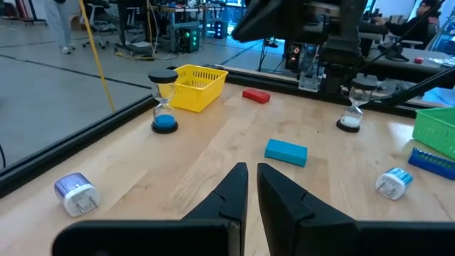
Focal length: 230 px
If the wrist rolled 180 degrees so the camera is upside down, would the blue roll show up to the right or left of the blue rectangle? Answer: left
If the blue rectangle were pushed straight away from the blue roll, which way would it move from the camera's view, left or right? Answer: left
